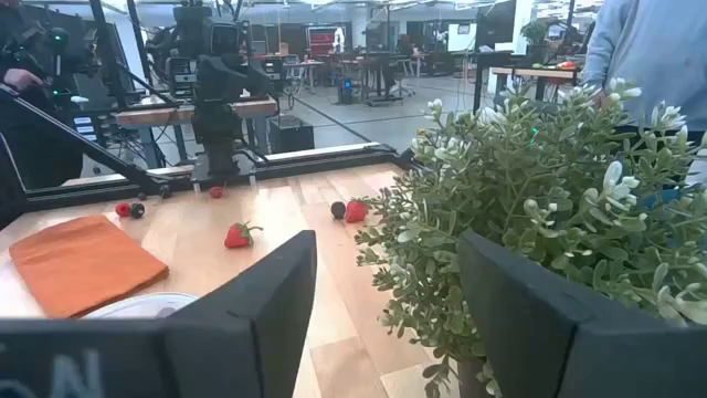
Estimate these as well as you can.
### If the camera swivels sideways, in which direction, left or right, does the plant located at (531, 177) get centred before it is lost?
right

### For someone facing the lens head-on, which arm, left or right, would have to reach across their body to touch the plant located at (531, 177)?
right

